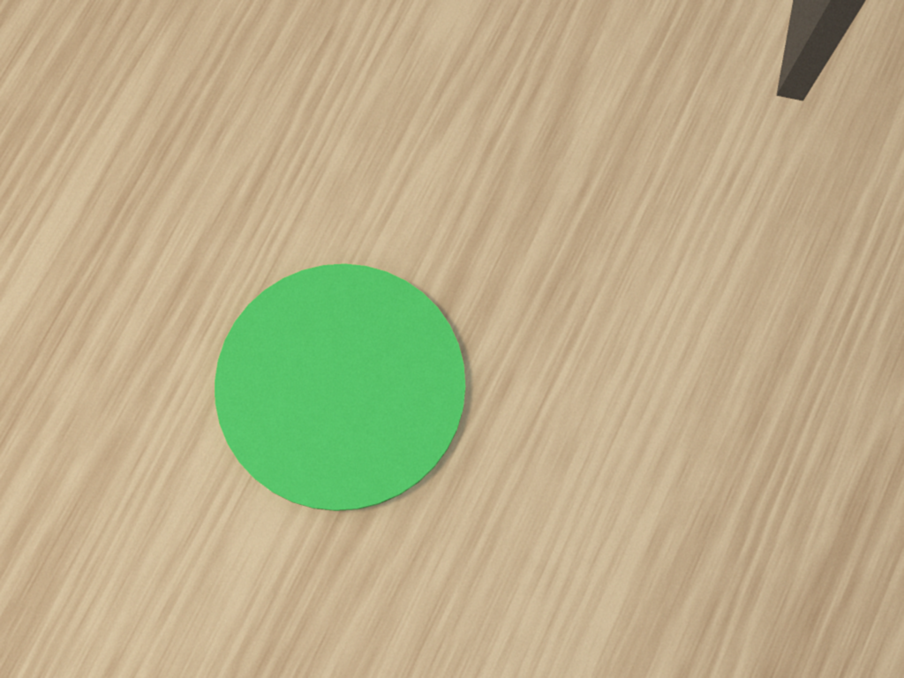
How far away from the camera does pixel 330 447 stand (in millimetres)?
443

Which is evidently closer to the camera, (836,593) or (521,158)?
(836,593)

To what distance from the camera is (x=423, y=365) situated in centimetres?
45.0

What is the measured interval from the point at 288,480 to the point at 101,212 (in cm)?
12.2

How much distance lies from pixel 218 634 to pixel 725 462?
0.183m

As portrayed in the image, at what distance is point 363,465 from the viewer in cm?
44.2

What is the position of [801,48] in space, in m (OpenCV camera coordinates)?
(0.095, -0.079, 0.350)

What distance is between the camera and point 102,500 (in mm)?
444

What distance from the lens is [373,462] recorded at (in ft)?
1.450

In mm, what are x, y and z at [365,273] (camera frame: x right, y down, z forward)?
(-31, -23, 458)

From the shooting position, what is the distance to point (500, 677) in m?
0.429

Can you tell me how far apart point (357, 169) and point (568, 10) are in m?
0.101

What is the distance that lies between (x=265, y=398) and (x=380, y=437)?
0.042 meters

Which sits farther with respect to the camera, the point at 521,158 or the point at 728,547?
the point at 521,158

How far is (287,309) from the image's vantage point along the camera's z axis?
455 millimetres

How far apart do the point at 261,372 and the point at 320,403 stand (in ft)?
0.077

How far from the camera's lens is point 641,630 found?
43.2cm

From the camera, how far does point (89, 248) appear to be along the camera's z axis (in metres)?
0.465

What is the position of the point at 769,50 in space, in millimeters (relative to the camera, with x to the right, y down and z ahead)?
(119, -108, 482)

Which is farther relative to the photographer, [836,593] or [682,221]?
[682,221]

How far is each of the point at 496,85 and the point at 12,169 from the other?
0.181 m
